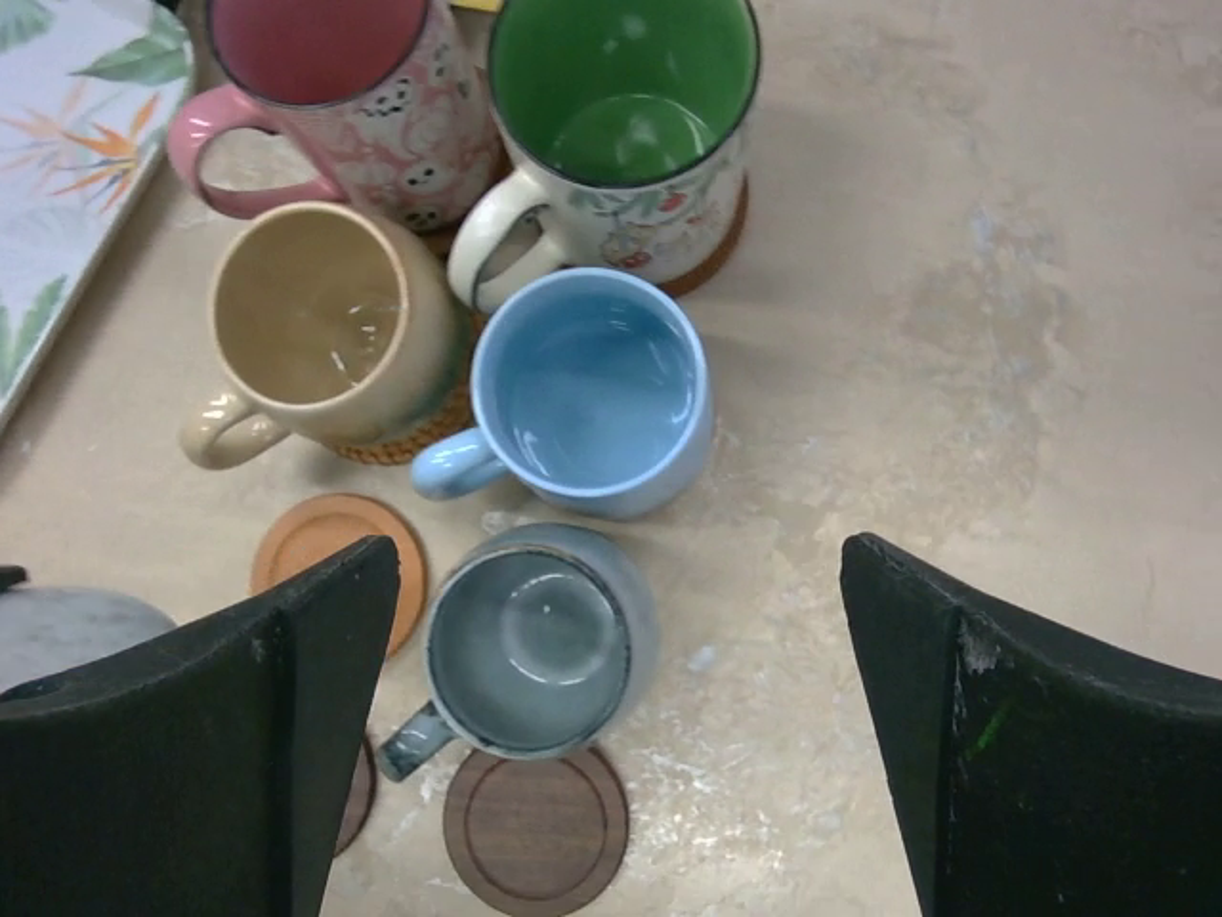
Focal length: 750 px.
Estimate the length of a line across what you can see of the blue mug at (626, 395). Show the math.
True span ~ 9.2 cm
Edge pixels: (473, 378), (710, 405)
Span in pixels = sqrt((710 - 473)**2 + (405 - 378)**2) = 239 px
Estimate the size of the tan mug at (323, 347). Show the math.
True span ~ 10.1 cm
Edge pixels: (211, 323), (459, 377)
Span in pixels = sqrt((459 - 211)**2 + (377 - 323)**2) = 254 px
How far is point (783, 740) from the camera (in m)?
0.361
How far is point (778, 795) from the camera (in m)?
0.359
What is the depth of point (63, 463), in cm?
39.5
